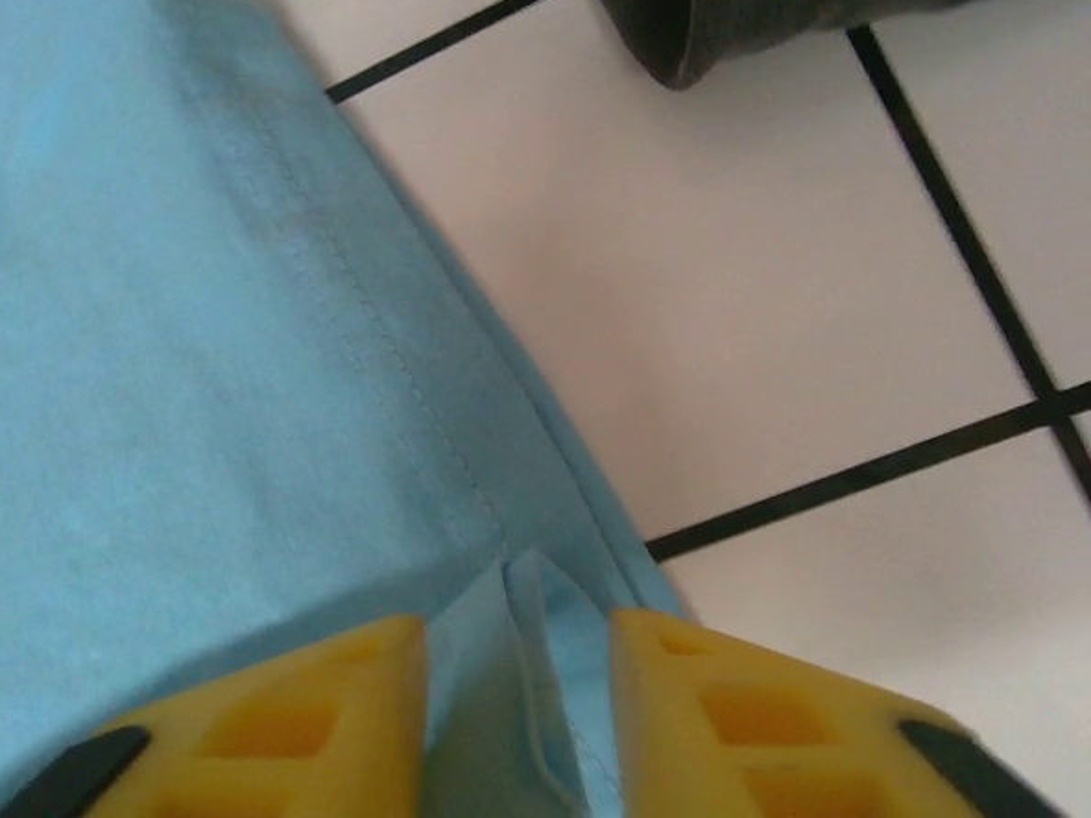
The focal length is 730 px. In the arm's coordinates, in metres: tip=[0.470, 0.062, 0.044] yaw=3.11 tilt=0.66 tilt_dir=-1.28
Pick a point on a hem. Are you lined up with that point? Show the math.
Hem: pixel (519, 643)
Spot straight below the gripper: (527, 641)
Gap right in the image ≈ -0.001 m
Gap up in the image ≈ 0.000 m
Image right, in the arm's axes = (cos(yaw), sin(yaw)) = (cos(3.11), sin(3.11)) = (-1.000, 0.032)
Image up, in the arm's axes = (-sin(yaw), cos(yaw)) = (-0.032, -1.000)
Move = gap right × image right + gap up × image up = -0.001 × (-1.000, 0.032) + 0.000 × (-0.032, -1.000) = (0.001, 0.000) m
Goal = tip + move = (0.470, 0.062) + (0.001, 0.000) = (0.471, 0.062) m
Distance to move = √(0.001² + 0.000²) = 0.001 m
Lined up (within 0.02 m)? 0.001 < 0.02, so yes
